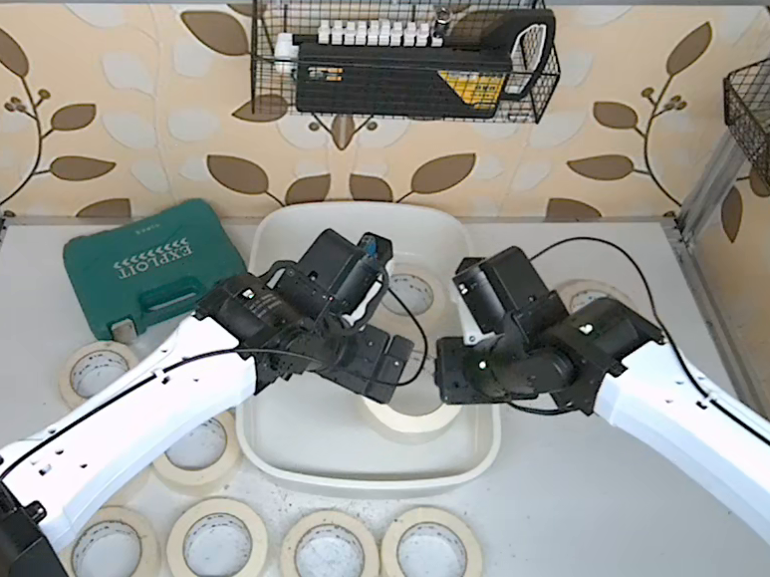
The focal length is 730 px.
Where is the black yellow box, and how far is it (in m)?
(486, 60), 0.850 m
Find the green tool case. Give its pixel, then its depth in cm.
(114, 272), 110.8 cm
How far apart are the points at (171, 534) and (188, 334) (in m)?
0.428
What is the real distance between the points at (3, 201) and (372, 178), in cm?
62.6
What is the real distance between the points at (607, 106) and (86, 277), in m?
0.828
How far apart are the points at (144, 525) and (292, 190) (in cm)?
59.7
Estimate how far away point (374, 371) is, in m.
0.691
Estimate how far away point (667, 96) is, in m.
1.085
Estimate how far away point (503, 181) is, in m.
1.207
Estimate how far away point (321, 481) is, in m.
0.850
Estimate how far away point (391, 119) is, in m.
1.146
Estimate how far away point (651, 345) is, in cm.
54.4
